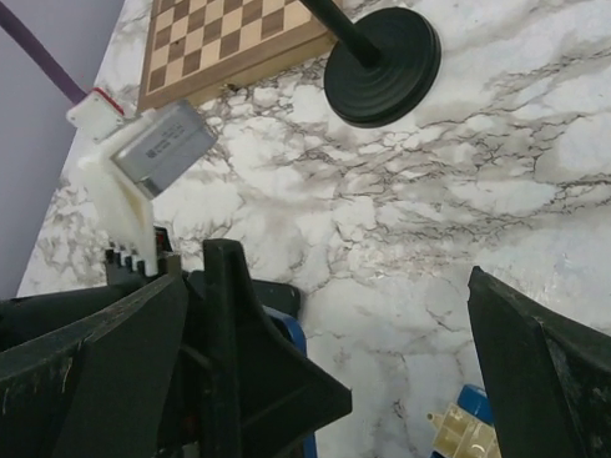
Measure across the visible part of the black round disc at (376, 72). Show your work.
Actual size ~ 10.8 cm
Endpoints: (336, 113), (427, 22)
Apparent size = sqrt((427 - 336)**2 + (113 - 22)**2) = 129 px
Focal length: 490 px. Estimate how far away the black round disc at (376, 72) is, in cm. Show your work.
Depth = focal length * actual size / apparent size = 490 * 10.8 / 129 = 41.0 cm
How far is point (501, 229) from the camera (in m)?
0.344
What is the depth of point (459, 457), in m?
0.298
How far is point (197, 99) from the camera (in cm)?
56.6
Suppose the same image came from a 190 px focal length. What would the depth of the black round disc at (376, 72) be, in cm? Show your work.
Depth = focal length * actual size / apparent size = 190 * 10.8 / 129 = 15.9 cm
